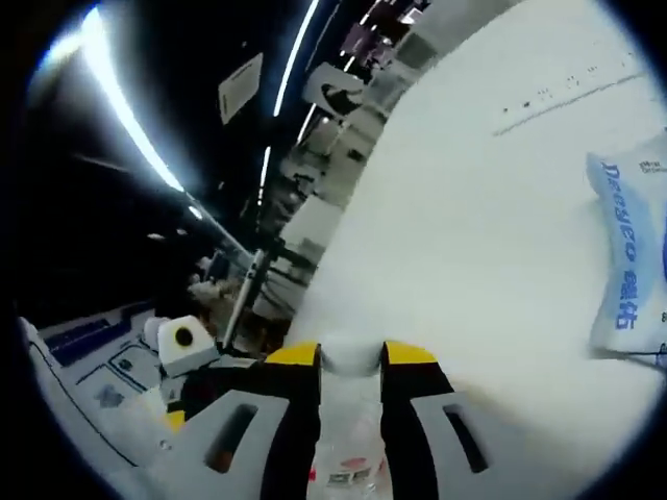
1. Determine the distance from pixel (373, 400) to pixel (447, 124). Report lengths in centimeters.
40.8 cm.
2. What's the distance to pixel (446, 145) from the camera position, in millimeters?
285 mm.
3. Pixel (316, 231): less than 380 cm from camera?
Yes.
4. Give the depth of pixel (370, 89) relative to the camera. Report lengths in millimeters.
2303 mm.
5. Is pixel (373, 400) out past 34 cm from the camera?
No.
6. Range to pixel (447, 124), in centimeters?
30.8 cm.
